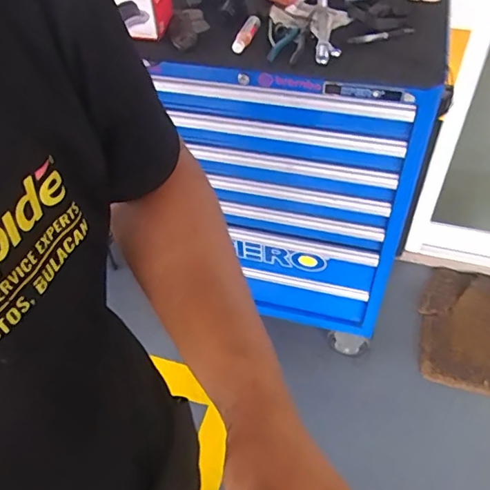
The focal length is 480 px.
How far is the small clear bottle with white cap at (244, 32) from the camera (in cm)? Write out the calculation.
Edges: (256, 16), (234, 53)
Real size ≈ 8.0 cm
Apparent size = √((256 - 234)² + (53 - 16)²) = 43 px
Depth = focal length × real size / apparent size = 480 × 8.0 / 43 = 89.3 cm
